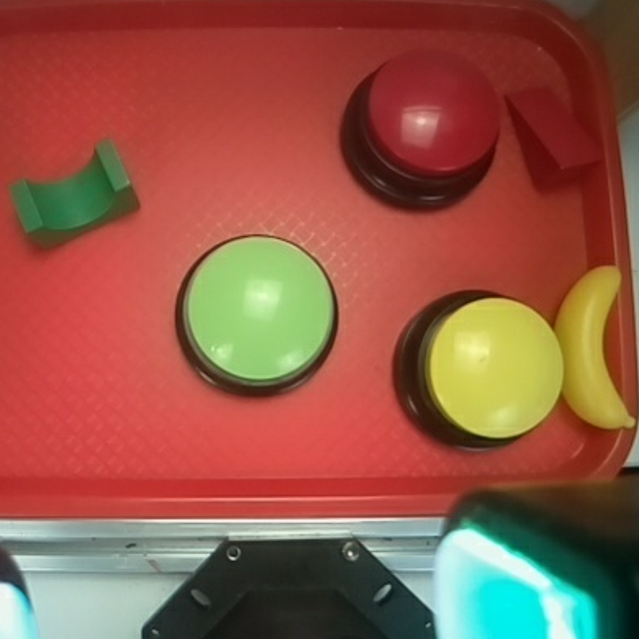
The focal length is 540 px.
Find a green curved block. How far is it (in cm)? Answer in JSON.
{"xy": [76, 194], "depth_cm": 30.2}
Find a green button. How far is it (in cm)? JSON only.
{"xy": [254, 307], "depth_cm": 27.2}
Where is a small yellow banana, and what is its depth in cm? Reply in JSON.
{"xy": [597, 346], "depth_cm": 28.2}
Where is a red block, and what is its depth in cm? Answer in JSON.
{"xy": [551, 135], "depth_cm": 29.4}
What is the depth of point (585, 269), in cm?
30.8
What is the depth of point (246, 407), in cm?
30.4
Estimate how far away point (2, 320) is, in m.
0.304
